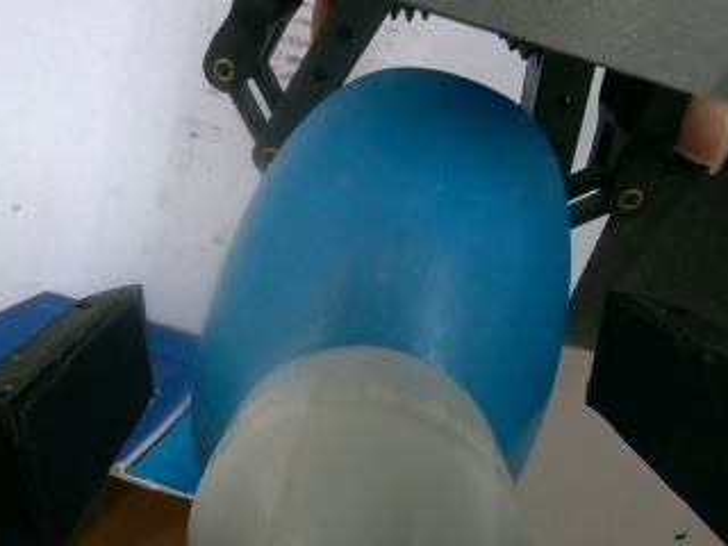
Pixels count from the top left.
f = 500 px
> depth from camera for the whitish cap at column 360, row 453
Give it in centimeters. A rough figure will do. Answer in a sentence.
The camera is 4 cm from the whitish cap at column 360, row 453.
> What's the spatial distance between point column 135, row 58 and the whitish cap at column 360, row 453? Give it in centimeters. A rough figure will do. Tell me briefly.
approx 36 cm
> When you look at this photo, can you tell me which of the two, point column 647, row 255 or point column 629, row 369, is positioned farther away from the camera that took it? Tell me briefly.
point column 647, row 255
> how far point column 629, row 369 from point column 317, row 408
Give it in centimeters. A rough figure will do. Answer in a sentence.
It's about 8 cm.
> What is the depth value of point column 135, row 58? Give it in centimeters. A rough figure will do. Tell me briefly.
32 cm, roughly.
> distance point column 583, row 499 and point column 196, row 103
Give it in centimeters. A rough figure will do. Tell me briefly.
roughly 58 cm
